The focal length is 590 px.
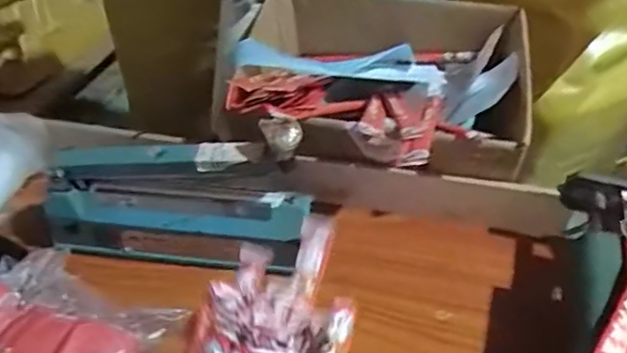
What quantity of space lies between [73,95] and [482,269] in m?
1.183

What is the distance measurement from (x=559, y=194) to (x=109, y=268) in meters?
0.513

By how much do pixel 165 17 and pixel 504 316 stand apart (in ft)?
2.434

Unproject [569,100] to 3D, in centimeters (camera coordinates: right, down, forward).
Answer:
(46.0, -13.7, 105.7)

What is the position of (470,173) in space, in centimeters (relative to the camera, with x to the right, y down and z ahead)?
(17.9, -0.4, 67.0)

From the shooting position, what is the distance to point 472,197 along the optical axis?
0.683 metres

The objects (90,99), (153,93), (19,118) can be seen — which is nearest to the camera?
(19,118)

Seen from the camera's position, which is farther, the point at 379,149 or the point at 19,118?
the point at 19,118

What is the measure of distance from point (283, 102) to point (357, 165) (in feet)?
0.378

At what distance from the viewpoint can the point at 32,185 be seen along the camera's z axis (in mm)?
786

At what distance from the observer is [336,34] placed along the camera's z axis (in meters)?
0.916

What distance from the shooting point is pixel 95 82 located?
151.6 centimetres

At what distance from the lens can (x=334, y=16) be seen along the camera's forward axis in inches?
34.31

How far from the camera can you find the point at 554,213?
2.185 feet

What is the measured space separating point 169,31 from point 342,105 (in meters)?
0.428

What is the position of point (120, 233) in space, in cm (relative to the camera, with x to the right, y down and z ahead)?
(-21.8, 6.4, 66.8)

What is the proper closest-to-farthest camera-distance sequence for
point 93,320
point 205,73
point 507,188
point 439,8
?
point 93,320
point 507,188
point 439,8
point 205,73

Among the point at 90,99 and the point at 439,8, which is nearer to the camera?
the point at 439,8

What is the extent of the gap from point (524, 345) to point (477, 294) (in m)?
0.074

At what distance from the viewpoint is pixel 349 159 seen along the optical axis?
27.34 inches

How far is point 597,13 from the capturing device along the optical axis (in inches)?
36.66

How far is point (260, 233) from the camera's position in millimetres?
642

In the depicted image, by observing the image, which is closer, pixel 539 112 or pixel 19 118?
pixel 19 118
